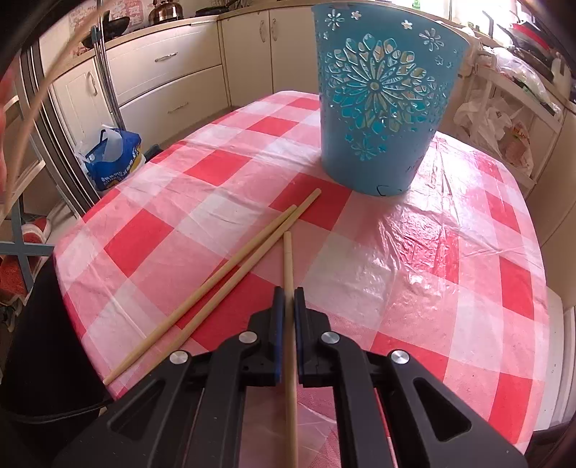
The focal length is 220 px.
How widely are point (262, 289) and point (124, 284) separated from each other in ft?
0.36

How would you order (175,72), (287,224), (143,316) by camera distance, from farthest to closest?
1. (175,72)
2. (287,224)
3. (143,316)

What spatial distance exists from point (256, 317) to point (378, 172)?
5.83 inches

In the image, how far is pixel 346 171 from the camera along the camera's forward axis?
186 mm

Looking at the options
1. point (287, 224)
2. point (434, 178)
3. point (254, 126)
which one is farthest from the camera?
point (254, 126)

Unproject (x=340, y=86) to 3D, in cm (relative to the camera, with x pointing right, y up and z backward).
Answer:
(3.6, 11.1, -12.7)

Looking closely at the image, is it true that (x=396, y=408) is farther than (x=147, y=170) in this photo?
No

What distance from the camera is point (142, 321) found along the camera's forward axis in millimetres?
116

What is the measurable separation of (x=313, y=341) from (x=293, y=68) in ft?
4.14

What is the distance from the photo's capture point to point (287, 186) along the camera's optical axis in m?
0.20

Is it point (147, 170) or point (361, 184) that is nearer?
point (361, 184)

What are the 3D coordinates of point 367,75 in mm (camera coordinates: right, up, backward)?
(50, 107, -107)

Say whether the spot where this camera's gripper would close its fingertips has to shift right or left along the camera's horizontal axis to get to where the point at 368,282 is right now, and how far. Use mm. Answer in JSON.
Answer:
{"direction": "right", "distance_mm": 51}

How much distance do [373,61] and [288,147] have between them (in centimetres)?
15.4

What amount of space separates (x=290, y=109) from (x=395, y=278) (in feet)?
1.02

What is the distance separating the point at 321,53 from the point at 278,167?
0.398ft

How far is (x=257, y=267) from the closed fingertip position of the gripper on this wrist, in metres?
0.03

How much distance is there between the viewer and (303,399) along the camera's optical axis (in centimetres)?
9.4

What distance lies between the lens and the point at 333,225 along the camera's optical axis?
6.64 inches

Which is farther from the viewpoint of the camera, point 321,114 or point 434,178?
point 434,178

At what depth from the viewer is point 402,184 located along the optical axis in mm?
181

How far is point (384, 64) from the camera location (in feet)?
0.31

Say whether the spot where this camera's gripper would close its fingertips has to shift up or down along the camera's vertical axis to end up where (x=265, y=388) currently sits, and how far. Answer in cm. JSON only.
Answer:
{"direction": "down", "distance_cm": 4.2}

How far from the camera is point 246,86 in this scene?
44.58 inches

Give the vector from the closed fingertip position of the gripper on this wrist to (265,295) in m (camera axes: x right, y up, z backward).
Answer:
(-0.016, 0.003, -0.005)

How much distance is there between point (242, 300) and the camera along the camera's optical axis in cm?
13.1

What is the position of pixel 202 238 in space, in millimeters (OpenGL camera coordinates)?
(-67, 2, -160)
